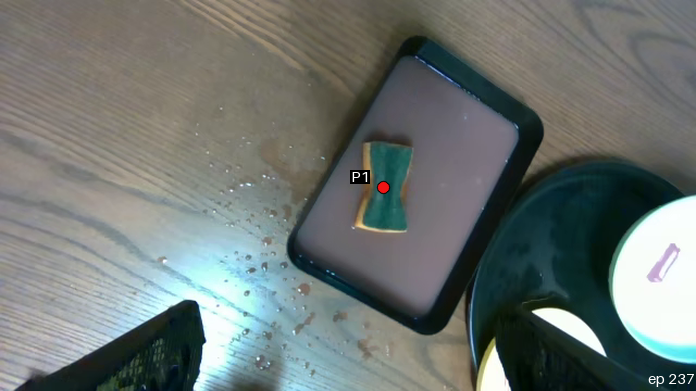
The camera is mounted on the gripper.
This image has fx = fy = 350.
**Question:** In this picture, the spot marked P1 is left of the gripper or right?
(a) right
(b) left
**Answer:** (a) right

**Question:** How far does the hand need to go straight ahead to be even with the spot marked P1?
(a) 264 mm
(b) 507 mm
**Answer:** (a) 264 mm

